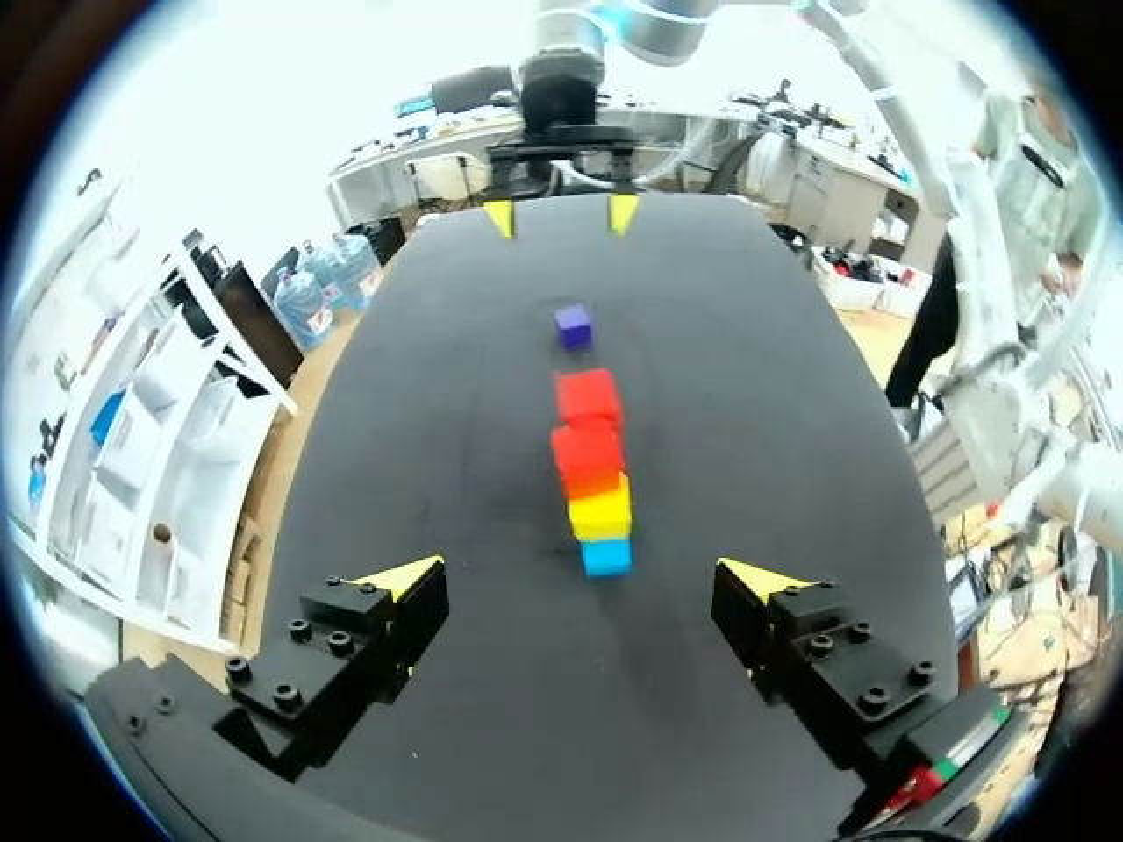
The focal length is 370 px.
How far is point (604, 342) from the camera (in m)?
0.39
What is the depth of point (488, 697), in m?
0.21
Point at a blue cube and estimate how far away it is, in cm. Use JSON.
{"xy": [609, 555], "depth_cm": 23.5}
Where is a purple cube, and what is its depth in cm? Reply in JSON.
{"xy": [574, 323], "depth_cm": 36.6}
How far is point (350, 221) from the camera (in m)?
2.12
